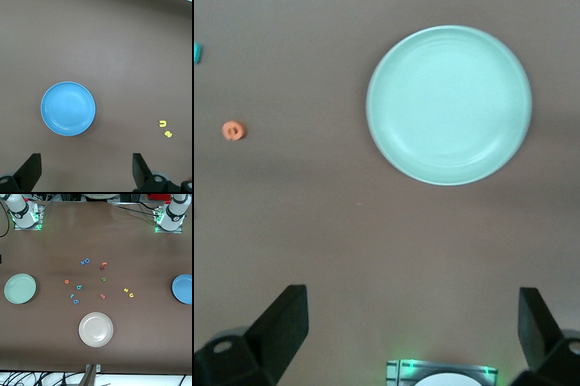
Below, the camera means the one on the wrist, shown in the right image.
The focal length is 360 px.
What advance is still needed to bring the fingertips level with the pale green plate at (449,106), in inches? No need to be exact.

12

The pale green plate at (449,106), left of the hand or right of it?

right

